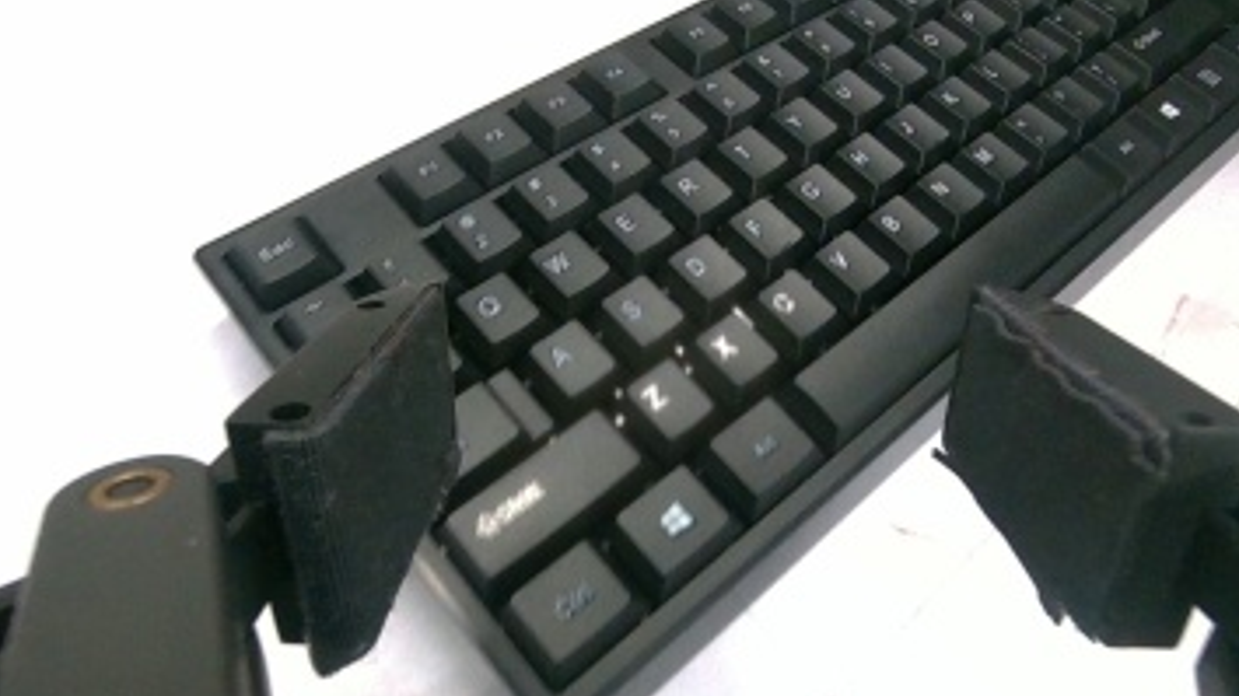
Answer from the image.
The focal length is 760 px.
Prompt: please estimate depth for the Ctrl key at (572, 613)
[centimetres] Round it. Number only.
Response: 13

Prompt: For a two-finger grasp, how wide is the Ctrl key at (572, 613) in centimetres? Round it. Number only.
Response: 2

